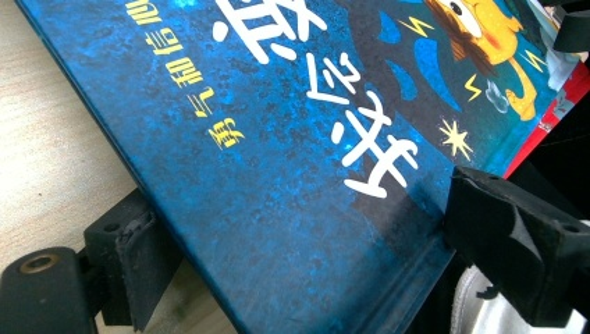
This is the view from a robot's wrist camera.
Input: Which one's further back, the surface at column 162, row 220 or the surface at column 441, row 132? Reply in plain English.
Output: The farther one is the surface at column 441, row 132.
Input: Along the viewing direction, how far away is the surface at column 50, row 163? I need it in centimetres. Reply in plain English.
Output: It's roughly 9.6 cm from the lens.
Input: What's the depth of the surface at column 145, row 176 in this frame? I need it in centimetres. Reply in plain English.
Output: Estimated at 6.2 cm.
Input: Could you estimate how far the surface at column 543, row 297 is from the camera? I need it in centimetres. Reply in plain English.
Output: Depth: 6.2 cm.
